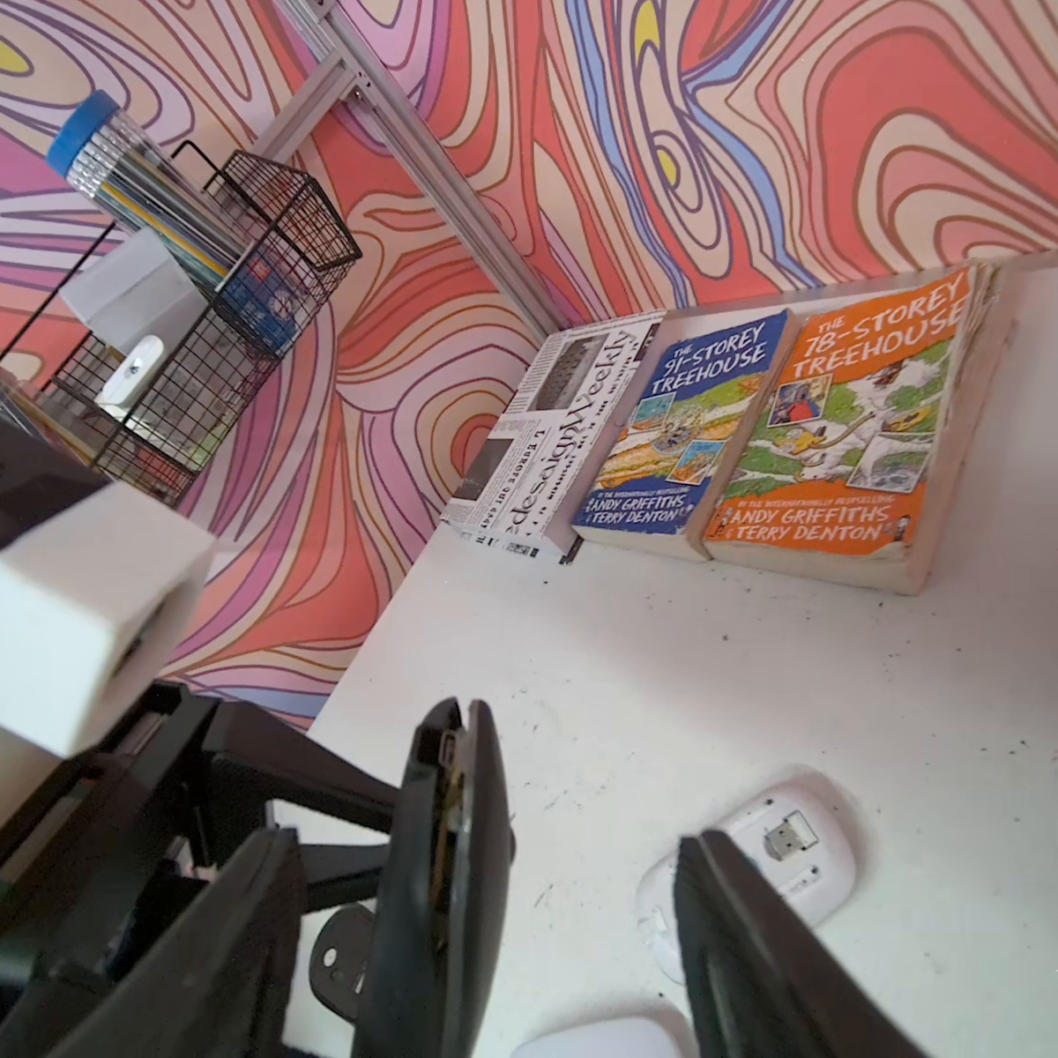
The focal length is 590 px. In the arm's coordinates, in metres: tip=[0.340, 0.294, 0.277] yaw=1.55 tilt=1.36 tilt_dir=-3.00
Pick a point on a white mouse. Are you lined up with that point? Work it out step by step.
White mouse: at (784, 828)
Where the gripper would land if it went straight down: below the picture
Error right in the picture ≈ -0.011 m
Error up in the picture ≈ 0.092 m
Picture right, in the arm's axes = (cos(yaw), sin(yaw)) = (cos(1.55), sin(1.55)) = (0.021, 1.000)
Picture up, in the arm's axes = (-sin(yaw), cos(yaw)) = (-1.000, 0.021)
Move = error right · picture right + error up · picture up = -0.011 · (0.021, 1.000) + 0.092 · (-1.000, 0.021) = (-0.092, -0.009) m
Goal = tip + move = (0.340, 0.294) + (-0.092, -0.009) = (0.248, 0.285) m
Distance to move = √((-0.092)² + (-0.009)²) = 0.092 m
Lined up (within 0.02 m)? 0.092 ≥ 0.02, so no
